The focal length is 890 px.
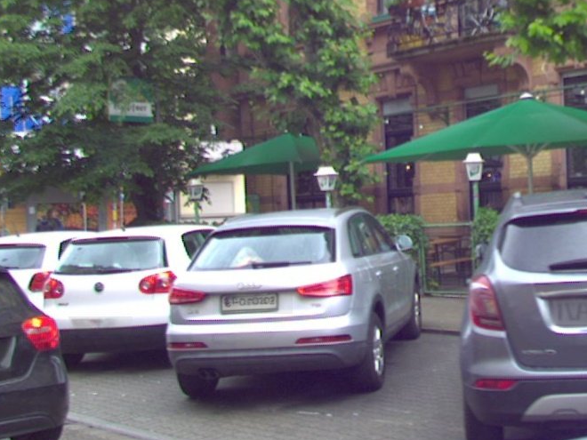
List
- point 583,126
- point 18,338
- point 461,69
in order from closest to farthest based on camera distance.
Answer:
point 18,338 → point 583,126 → point 461,69

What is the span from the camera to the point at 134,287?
9.56 metres

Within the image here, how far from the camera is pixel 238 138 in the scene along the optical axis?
2383cm

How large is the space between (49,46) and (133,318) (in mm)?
10027

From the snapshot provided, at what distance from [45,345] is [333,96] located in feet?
34.8

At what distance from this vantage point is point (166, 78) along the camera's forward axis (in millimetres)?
20571

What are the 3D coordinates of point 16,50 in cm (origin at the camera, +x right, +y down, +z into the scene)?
(-495, -303, 1726)

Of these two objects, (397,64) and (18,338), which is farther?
(397,64)

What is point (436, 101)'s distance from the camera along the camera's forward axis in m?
18.0

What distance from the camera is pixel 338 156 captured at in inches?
635

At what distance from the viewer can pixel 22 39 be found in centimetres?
2019

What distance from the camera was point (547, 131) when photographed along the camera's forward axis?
12.9 metres

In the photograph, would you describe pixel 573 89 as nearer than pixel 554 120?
No

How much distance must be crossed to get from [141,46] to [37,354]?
14.6m

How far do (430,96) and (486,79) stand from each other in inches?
57.0

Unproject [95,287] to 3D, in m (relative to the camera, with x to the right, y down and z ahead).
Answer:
(-1.97, 0.67, 9.50)

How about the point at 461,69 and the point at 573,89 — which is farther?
the point at 461,69

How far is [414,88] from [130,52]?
6.29 m

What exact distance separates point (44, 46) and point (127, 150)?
2457 millimetres

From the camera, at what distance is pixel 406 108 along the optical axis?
19.0 metres

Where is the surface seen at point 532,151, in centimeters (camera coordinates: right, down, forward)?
(383, -108, 1383)

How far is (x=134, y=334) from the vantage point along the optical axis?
373 inches

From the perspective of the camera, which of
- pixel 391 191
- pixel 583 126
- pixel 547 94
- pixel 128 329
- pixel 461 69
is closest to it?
pixel 128 329
